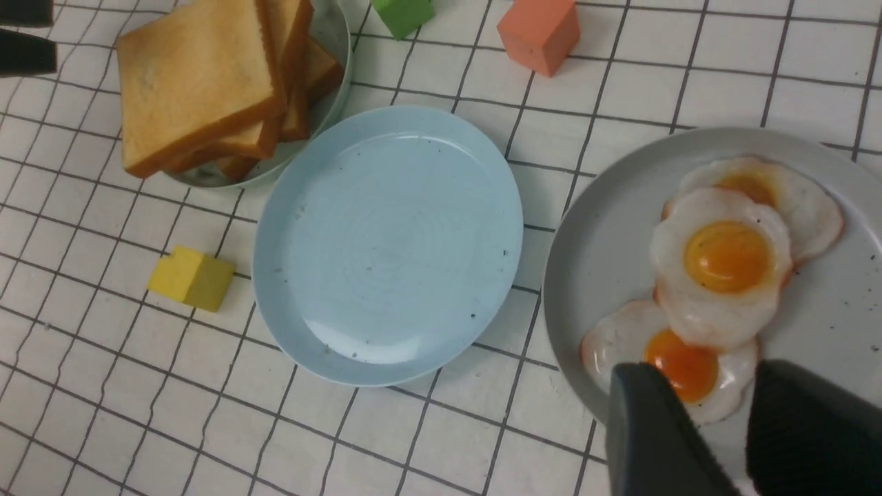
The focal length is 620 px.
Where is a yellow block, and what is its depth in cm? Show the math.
Pixel: (191, 276)
Edge pixels: (182, 302), (200, 252)
Apparent size = sqrt((200 - 182)**2 + (302 - 252)**2) = 53 px
Real size ~ 3.5 cm
Distance = focal length * real size / apparent size = 620 * 3.5 / 53 = 40.9 cm
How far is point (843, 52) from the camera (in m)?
0.359
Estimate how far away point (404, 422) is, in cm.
38.0
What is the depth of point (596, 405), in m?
0.333
